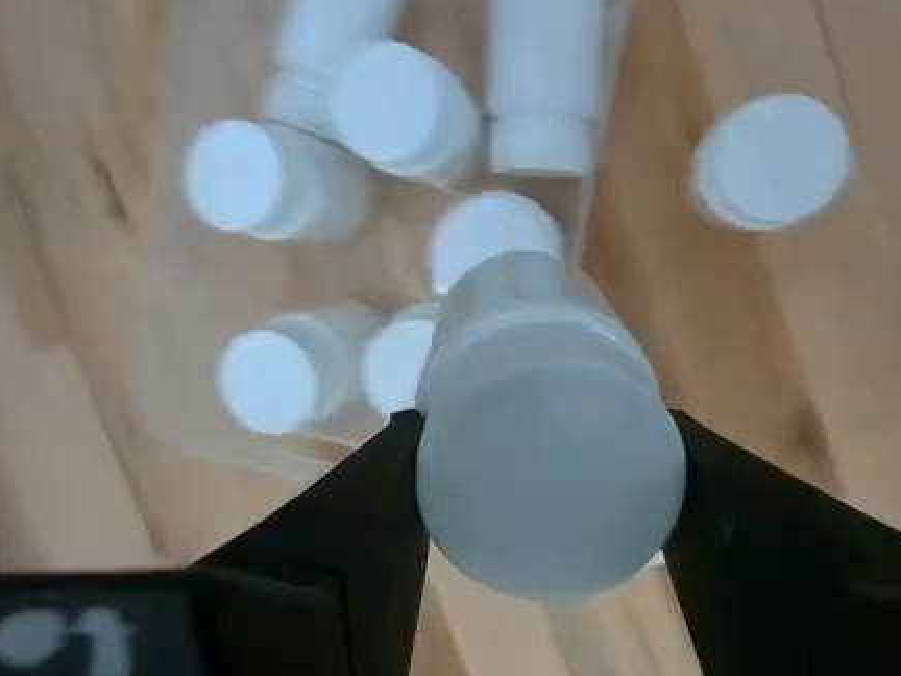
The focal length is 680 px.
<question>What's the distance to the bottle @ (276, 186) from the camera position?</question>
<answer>0.212 m</answer>
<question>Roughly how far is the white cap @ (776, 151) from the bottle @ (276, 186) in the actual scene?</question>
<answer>0.149 m</answer>
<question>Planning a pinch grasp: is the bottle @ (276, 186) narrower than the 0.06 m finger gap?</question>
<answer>yes</answer>
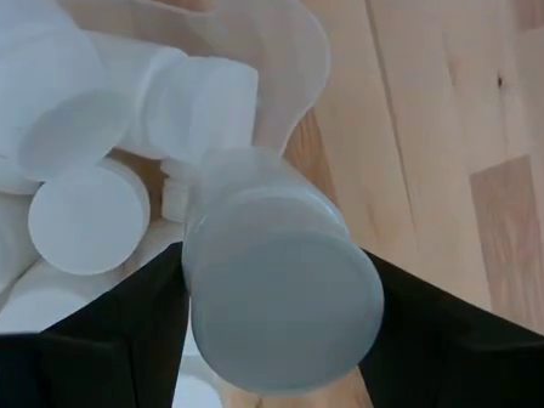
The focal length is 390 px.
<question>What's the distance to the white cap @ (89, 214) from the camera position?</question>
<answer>0.126 m</answer>
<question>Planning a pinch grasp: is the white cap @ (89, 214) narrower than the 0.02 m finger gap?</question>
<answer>no</answer>
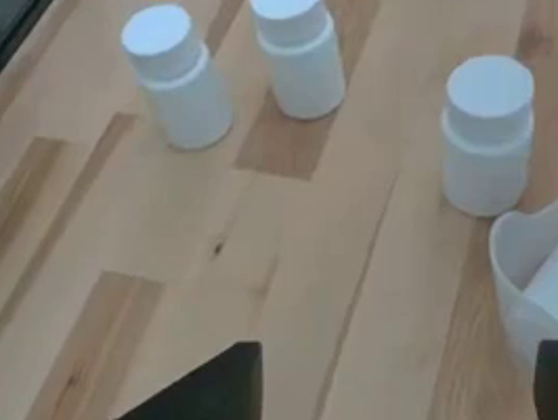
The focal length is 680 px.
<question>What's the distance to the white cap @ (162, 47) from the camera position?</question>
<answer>0.325 m</answer>
